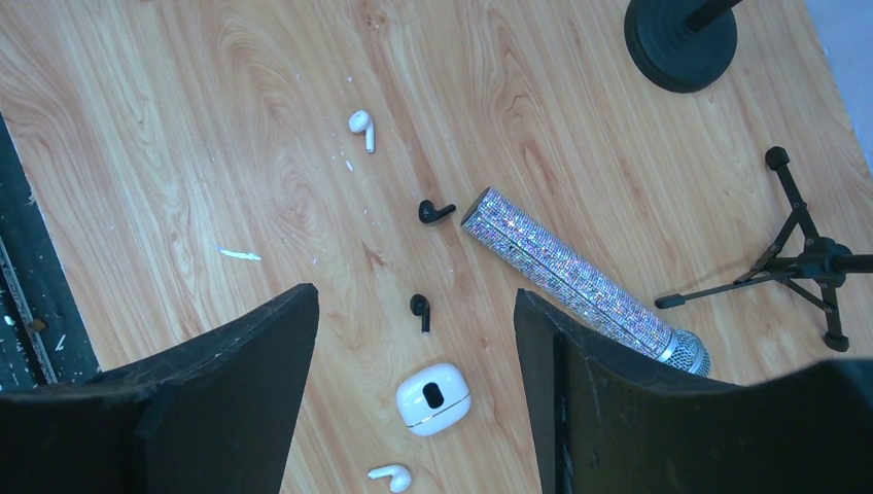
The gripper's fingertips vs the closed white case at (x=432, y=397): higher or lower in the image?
higher

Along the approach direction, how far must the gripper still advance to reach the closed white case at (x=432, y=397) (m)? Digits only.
0.038

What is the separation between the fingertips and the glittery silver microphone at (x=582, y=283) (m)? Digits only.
0.220

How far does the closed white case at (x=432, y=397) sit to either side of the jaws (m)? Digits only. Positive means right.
0.006

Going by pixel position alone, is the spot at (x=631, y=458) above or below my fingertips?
below

